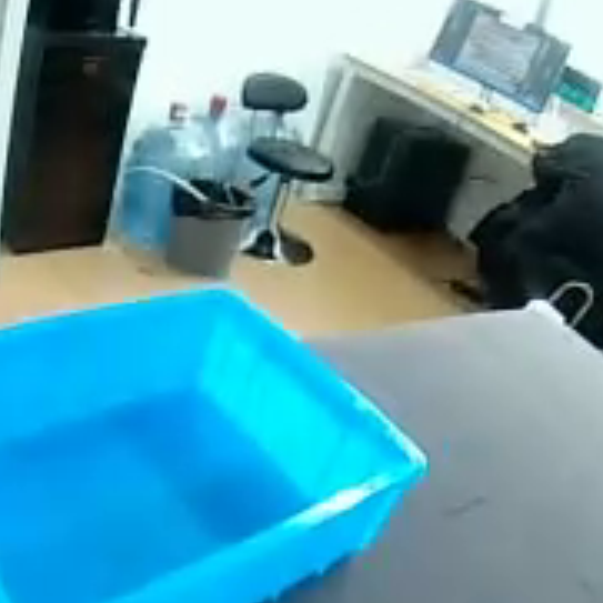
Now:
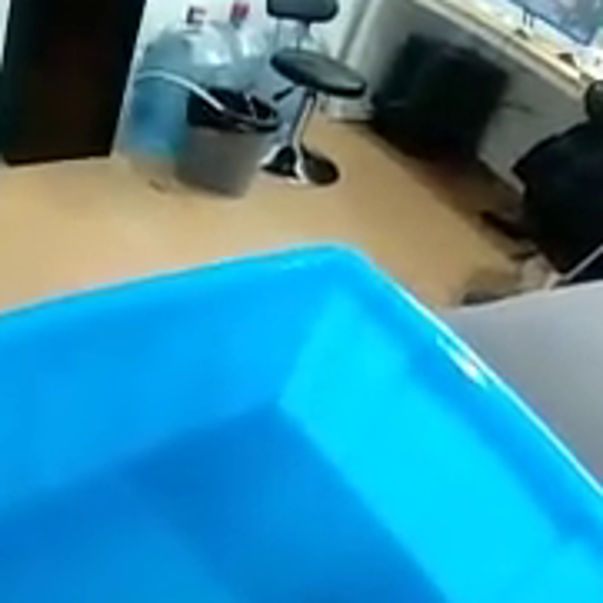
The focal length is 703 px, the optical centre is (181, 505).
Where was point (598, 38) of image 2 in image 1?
[549, 105]
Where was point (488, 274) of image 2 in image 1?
hidden
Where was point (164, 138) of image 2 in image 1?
[152, 227]
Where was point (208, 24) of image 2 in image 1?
[189, 120]
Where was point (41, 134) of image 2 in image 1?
[42, 226]
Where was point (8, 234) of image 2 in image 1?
[14, 316]
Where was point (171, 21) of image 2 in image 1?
[156, 118]
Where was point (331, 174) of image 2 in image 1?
[307, 254]
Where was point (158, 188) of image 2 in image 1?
[147, 273]
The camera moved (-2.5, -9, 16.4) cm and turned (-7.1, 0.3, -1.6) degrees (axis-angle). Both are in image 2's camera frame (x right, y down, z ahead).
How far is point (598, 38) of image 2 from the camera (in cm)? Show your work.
In image 1: (549, 105)
Lens distortion: too large to triangulate
Estimated depth ≈ 179.5 cm
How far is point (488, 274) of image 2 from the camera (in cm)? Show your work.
In image 1: hidden, so can't triangulate
Estimated depth ≈ 196.0 cm
